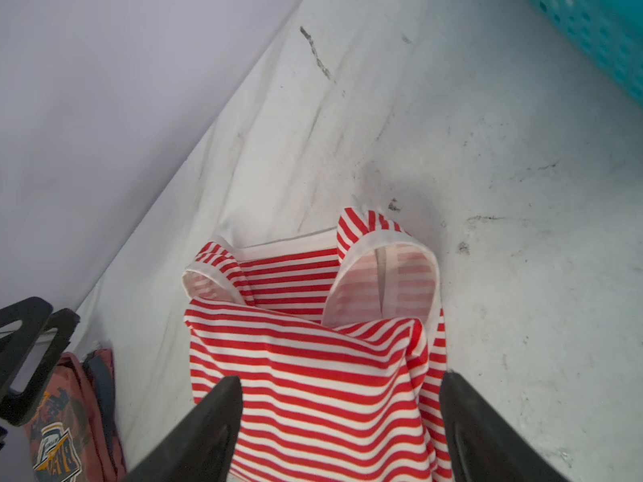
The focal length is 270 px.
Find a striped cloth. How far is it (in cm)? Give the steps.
Pixel: (357, 286)
Endpoints: (190, 353), (445, 342)
Apparent span = sqrt((445 - 190)^2 + (353 - 342)^2) = 255 px
Actual span ≈ 19.3 cm
Depth = focal length * actual span / apparent span = 270 * 19.3 / 255 = 20.4 cm
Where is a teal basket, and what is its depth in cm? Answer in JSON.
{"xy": [619, 42], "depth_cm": 11.2}
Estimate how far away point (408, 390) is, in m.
0.150
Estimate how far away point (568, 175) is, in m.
0.151
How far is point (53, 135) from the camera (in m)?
0.304
